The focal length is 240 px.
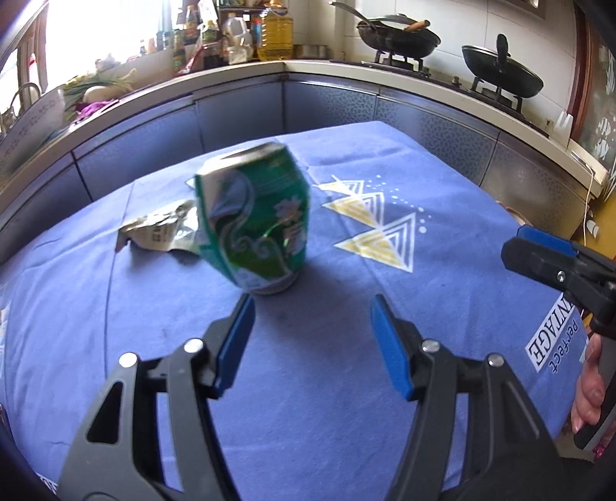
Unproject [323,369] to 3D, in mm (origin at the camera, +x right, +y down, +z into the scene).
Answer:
(8, 87, 149)

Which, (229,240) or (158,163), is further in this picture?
(158,163)

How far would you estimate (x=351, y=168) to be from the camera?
30.0 cm

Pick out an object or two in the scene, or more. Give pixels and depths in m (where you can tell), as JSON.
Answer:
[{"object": "blue tablecloth", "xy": [330, 385], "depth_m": 0.141}, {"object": "dented green can", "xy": [256, 219], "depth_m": 0.150}, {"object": "crumpled silvery wrapper", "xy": [161, 230], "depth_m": 0.211}, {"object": "oil jug", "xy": [274, 32]}]

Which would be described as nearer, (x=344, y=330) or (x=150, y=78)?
(x=344, y=330)

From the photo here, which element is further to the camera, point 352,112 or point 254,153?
point 352,112

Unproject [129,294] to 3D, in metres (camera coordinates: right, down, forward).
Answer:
(-0.175, 0.048, 0.175)

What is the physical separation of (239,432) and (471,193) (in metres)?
0.369

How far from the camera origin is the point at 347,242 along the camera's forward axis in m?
0.223

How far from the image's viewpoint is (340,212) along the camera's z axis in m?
0.239

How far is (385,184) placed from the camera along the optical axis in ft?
0.931

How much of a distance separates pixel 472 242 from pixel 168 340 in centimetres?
31.0

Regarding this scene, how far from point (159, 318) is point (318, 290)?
13.9 cm

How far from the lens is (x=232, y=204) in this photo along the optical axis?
5.35 inches

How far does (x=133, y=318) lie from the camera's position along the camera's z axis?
160 millimetres

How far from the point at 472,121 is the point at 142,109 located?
85.6 centimetres

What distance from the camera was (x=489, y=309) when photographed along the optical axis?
17.7cm

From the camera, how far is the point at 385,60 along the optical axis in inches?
25.83
